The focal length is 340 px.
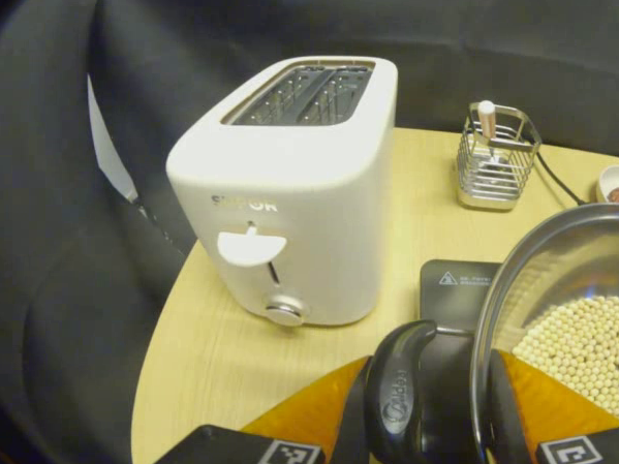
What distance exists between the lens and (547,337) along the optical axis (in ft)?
0.564

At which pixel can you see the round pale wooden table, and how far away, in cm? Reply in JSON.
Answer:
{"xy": [209, 359], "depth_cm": 27.0}

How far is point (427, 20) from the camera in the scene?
356mm

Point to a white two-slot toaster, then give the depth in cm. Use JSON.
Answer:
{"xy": [290, 192], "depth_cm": 16.4}

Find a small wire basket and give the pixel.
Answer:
[497,157]

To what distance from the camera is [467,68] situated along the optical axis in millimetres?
401

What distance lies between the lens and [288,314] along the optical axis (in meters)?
0.241

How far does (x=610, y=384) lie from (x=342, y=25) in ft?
1.819

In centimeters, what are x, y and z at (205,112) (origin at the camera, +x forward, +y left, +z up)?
(52.7, 19.9, 22.6)

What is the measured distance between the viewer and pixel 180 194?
7.38 inches

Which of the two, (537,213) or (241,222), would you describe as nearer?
(241,222)

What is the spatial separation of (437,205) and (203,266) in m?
0.283

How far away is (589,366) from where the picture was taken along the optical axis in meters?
0.145

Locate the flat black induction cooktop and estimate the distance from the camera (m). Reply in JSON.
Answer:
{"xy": [457, 280], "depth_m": 0.232}

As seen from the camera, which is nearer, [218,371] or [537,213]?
[218,371]

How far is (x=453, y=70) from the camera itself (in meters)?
0.410

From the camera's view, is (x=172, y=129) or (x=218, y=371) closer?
(x=218, y=371)

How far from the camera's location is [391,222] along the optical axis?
0.360 meters

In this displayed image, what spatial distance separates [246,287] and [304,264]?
0.204 feet

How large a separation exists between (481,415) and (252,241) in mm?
149

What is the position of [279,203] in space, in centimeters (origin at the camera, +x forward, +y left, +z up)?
(17.0, 1.6, 1.6)
